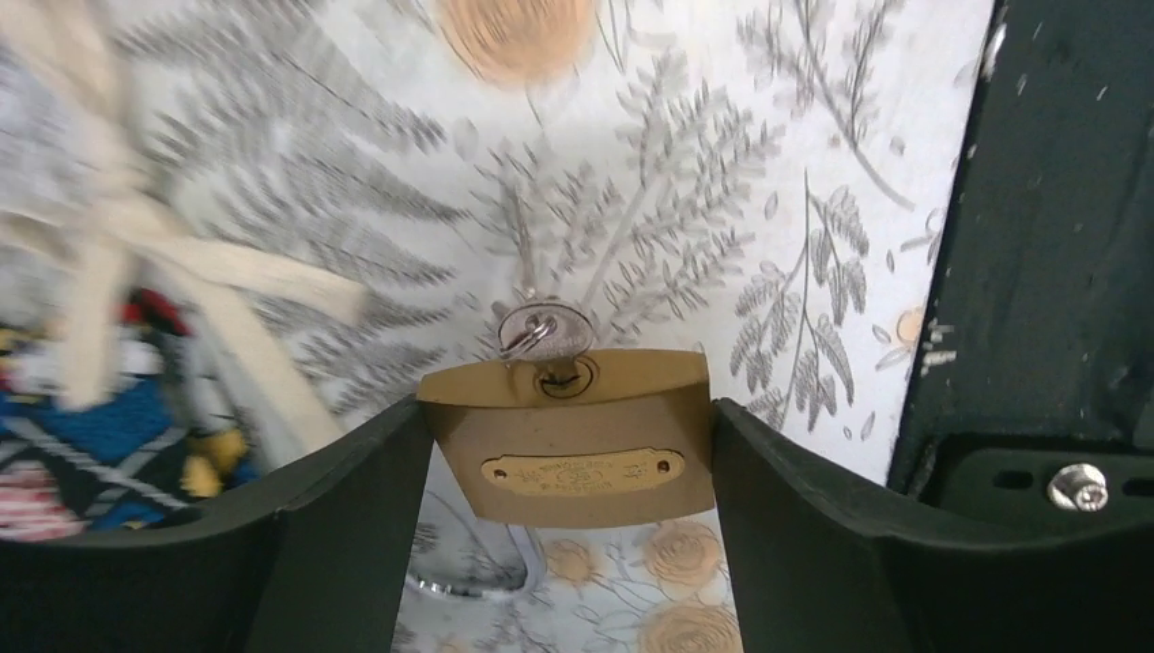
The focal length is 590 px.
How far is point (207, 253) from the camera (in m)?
0.174
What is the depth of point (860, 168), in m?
0.151
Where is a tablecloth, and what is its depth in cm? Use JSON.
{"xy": [708, 163], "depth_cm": 15.4}
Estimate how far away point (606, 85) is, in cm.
14.9
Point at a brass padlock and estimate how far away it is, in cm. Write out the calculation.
Location: (569, 436)
Endpoints: (444, 454), (711, 428)
Size in pixels = √((711 - 444)² + (454 - 428)²) = 268 px
Real size ≈ 6.4 cm
Distance = focal length × real size / size in pixels = 590 × 6.4 / 268 = 14.1 cm
